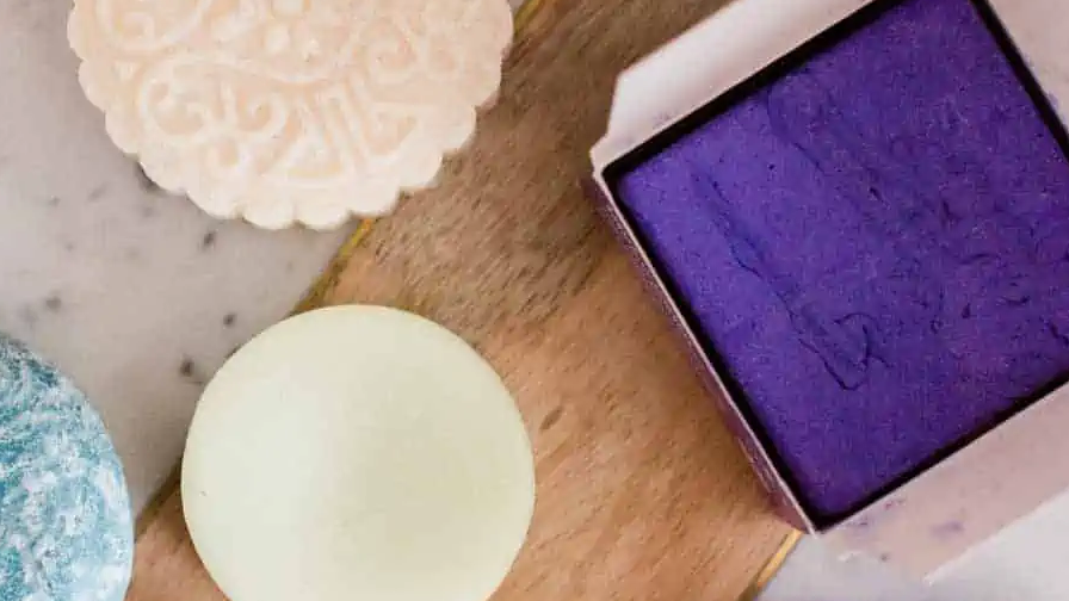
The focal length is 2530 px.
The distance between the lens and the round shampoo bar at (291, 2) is 43.1 cm.
